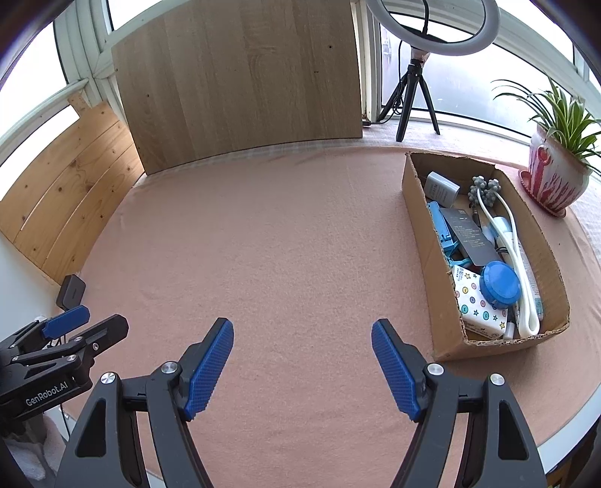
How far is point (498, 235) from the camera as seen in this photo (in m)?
0.211

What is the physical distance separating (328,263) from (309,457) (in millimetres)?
201

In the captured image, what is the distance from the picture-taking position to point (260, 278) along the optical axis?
0.256 m

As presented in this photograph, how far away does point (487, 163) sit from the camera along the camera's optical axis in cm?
24.2

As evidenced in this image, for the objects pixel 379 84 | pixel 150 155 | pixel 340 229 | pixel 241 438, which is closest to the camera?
pixel 241 438

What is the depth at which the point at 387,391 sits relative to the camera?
0.170m

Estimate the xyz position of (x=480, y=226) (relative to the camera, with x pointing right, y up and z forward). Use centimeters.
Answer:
(22.8, 4.2, 22.8)

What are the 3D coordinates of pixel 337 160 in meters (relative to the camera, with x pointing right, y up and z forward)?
(0.062, 0.175, 0.377)

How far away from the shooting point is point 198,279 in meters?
0.266

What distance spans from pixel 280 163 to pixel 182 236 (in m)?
0.214

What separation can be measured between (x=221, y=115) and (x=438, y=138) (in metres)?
0.490

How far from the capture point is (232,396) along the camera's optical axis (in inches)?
7.20

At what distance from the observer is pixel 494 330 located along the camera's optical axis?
15.2 cm

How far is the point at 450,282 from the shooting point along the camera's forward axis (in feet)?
0.503

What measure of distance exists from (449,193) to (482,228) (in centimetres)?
6.7

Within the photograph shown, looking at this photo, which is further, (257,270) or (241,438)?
(257,270)

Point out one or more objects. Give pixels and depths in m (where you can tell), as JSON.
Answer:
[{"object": "cardboard box", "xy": [419, 240], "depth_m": 0.242}, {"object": "wooden board", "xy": [240, 83], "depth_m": 0.351}, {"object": "white patterned pack", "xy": [475, 304], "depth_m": 0.164}, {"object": "grey pack", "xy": [441, 190], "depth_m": 0.259}, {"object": "tripod", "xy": [417, 75]}, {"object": "white curved massager", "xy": [510, 246]}]

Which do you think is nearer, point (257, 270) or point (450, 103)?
point (257, 270)
